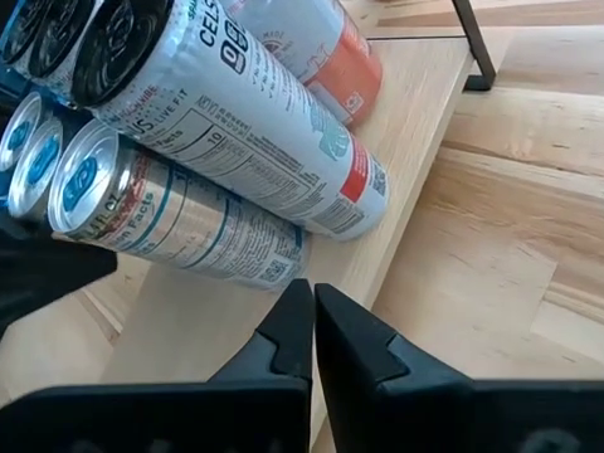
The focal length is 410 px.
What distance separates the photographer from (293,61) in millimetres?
205

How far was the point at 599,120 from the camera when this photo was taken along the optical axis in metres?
0.230

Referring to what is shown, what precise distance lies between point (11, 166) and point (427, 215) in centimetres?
25.2

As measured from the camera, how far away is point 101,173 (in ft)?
0.508

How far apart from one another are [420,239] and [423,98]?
8.7 centimetres

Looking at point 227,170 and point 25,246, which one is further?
point 25,246

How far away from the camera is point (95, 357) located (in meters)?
0.425

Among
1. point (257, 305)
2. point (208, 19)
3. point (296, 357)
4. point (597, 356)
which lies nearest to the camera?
point (296, 357)

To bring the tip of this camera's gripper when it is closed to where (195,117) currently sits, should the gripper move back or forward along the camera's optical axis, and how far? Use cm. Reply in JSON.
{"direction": "forward", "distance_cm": 2.7}

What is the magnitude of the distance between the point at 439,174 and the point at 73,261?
0.745ft

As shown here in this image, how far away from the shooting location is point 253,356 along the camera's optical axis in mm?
65

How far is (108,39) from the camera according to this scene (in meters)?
0.134

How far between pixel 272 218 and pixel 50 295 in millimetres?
127

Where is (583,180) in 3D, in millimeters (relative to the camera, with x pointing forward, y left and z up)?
(225, -151, 25)

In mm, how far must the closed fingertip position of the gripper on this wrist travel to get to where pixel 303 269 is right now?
143

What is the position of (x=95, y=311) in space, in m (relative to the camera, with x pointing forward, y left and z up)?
(0.452, 0.237, -0.097)

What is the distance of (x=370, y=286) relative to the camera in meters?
0.225

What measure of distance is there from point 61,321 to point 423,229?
0.455 m

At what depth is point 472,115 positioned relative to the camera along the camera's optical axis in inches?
10.66

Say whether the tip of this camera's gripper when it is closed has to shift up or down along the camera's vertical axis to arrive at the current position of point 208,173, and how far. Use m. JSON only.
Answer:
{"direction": "up", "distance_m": 0.040}

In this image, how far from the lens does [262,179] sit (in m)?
0.169

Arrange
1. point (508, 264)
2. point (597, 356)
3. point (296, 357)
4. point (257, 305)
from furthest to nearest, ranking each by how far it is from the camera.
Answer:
point (257, 305)
point (508, 264)
point (597, 356)
point (296, 357)

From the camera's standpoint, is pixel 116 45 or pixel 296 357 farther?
pixel 116 45

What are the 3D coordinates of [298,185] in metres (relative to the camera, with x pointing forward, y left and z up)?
(0.180, 0.002, 0.018)

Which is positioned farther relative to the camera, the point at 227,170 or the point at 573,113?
the point at 573,113

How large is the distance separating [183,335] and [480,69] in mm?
268

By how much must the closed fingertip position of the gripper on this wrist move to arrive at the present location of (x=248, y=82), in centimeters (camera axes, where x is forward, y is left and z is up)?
(3.3, 2.4, 6.9)
